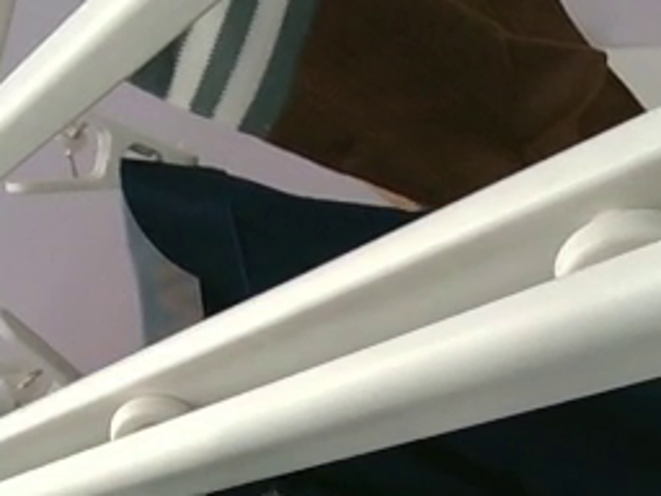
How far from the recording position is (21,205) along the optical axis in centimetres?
75.0

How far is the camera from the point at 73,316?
78.3 cm

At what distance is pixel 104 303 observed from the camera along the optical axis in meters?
0.792

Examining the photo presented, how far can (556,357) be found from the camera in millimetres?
98

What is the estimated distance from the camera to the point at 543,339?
0.098 metres

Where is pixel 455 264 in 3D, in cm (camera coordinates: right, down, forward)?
(1.3, 0.2, 11.0)

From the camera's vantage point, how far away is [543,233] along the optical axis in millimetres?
104

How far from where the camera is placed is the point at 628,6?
0.795m

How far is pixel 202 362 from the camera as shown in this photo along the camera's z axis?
133mm

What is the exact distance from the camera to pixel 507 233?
4.14 inches

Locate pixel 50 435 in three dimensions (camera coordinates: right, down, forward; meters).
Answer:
(-0.045, 0.030, 0.159)
